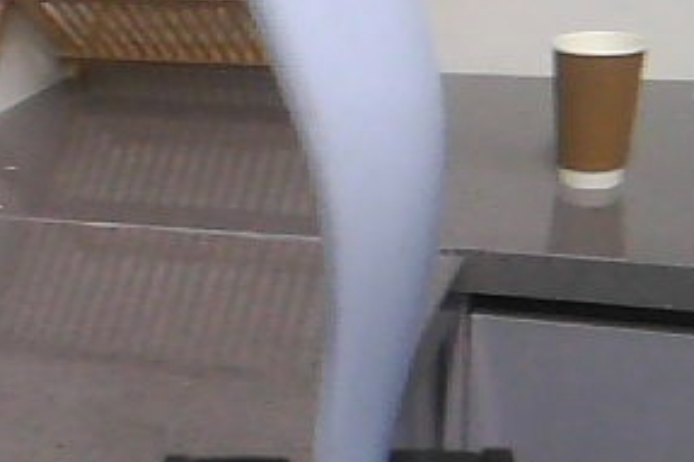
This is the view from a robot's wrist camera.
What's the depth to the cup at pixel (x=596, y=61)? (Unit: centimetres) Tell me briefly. Roughly 105.3 cm.
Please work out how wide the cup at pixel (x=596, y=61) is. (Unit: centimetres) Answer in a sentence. My estimate is 7.1 cm.
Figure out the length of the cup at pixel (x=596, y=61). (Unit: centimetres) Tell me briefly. Probably 14.8 cm.
